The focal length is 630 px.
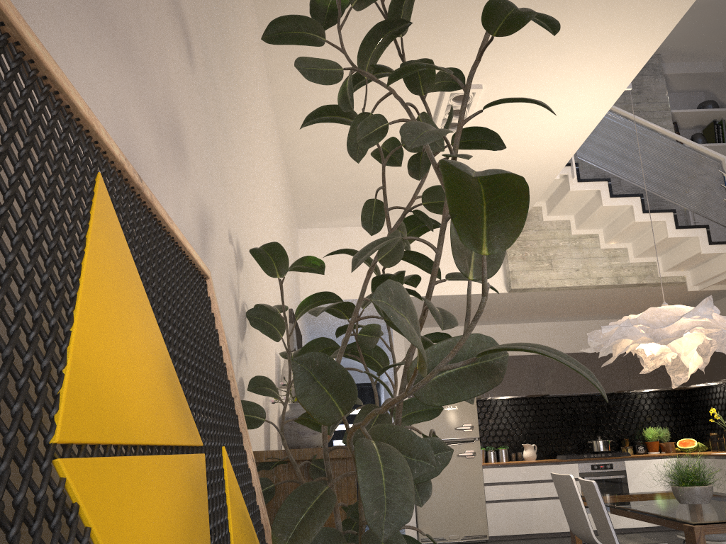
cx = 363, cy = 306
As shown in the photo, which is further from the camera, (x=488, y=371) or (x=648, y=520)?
(x=648, y=520)

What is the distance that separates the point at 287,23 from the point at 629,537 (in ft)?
13.4

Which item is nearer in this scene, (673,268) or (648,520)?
(648,520)

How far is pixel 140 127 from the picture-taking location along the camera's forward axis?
1.24 meters

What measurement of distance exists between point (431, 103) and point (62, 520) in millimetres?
4162

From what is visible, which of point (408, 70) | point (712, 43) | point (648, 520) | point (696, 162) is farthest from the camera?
point (712, 43)

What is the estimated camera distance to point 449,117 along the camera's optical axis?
1.99 metres

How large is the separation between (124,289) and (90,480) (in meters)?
0.30

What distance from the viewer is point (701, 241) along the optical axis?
593 cm

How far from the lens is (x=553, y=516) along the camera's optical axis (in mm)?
7546

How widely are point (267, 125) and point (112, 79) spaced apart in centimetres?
289

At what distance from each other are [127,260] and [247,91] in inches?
92.7

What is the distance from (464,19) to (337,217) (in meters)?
3.21

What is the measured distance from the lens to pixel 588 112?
187 inches

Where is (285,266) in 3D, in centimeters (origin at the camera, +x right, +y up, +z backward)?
(-31, 16, -250)

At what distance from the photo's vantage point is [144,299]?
2.77ft

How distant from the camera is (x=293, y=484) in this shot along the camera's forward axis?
223 centimetres

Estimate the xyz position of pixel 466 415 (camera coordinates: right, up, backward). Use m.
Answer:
(1.27, -1.33, -7.68)

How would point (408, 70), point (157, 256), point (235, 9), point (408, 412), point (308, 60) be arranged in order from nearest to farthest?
point (157, 256), point (408, 70), point (308, 60), point (408, 412), point (235, 9)

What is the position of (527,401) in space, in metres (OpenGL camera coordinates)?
(2.22, -1.28, -8.44)

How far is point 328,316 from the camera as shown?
7.55 m

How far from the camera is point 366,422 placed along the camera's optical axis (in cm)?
117
